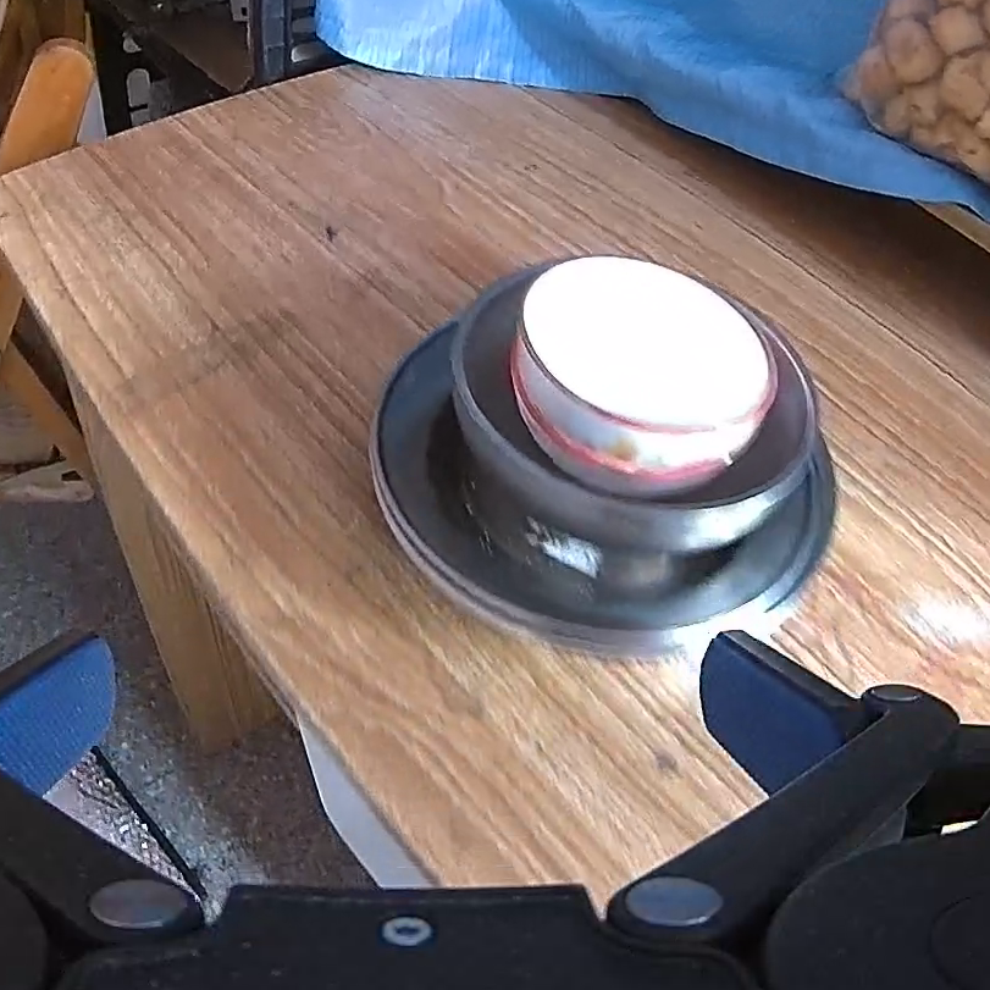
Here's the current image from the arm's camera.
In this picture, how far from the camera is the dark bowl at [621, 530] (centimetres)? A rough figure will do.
26 centimetres
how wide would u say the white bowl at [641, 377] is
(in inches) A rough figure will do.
3 inches
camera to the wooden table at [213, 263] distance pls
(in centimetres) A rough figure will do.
41 centimetres
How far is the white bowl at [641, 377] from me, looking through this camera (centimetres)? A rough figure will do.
27 centimetres
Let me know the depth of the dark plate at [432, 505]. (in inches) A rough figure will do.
11 inches
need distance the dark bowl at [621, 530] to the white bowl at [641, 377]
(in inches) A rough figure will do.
2 inches
